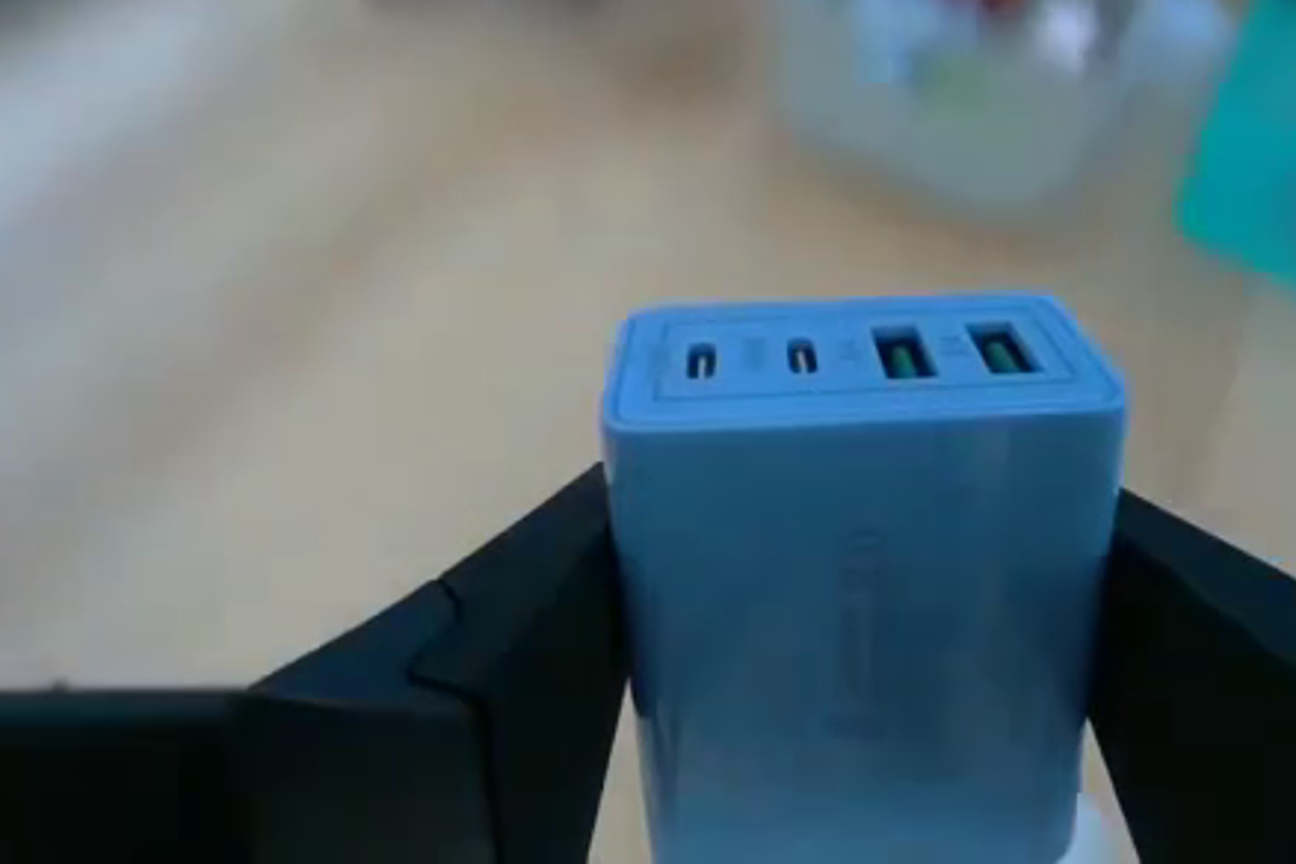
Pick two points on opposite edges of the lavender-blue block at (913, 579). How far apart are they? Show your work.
Real size ≈ 4.2 cm
Endpoints: (622, 579), (1102, 579)
Size in pixels = 1102 - 622 = 480 px
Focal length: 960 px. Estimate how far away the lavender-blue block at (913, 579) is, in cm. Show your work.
Depth = focal length × real size / size in pixels = 960 × 4.2 / 480 = 8.4 cm
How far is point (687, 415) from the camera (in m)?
0.08
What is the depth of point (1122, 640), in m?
0.09
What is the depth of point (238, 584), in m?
0.25
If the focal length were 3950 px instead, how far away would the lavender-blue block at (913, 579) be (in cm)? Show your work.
Depth = focal length × real size / size in pixels = 3950 × 4.2 / 480 = 34.6 cm
